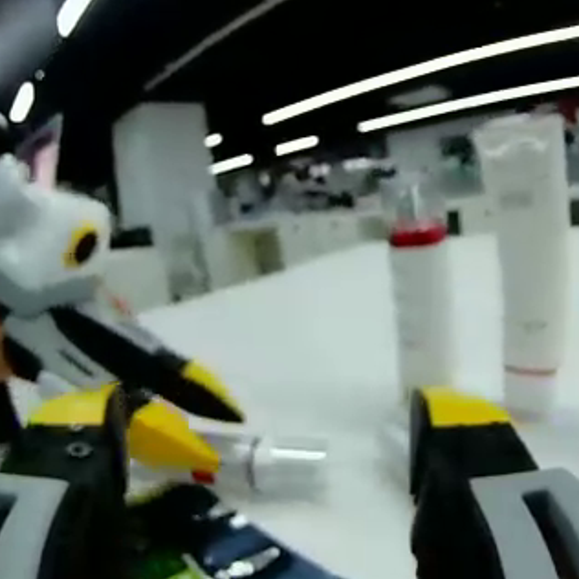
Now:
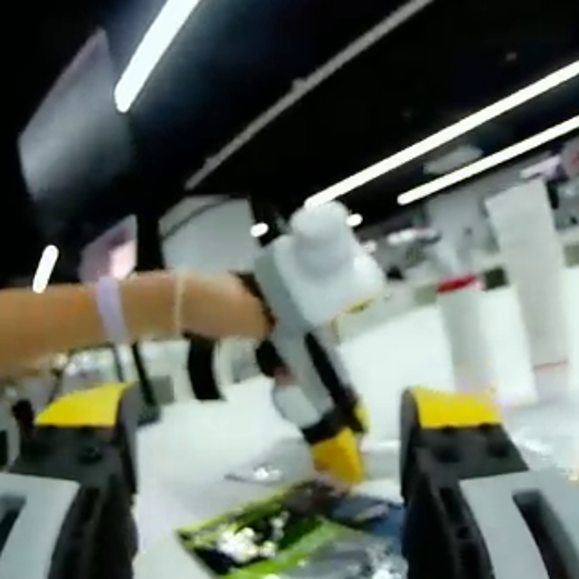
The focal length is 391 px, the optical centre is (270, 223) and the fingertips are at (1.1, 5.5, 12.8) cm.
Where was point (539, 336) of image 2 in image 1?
[526, 324]
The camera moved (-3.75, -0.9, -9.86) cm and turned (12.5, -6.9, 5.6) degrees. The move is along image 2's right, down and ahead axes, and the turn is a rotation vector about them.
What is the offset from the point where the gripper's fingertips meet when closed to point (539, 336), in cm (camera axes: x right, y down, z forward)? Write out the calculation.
Match in image 1: (526, 324)
Lens distortion: too large to triangulate
Estimated depth ≈ 25.6 cm
Right of the camera ≈ 22.2 cm
Down from the camera ≈ 9.3 cm
Offset = (right, down, depth) - fingertips = (22.2, 9.3, 25.6) - (1.1, 5.5, 12.8) = (21.1, 3.8, 12.8) cm
Would the fingertips close on that exact spot? no
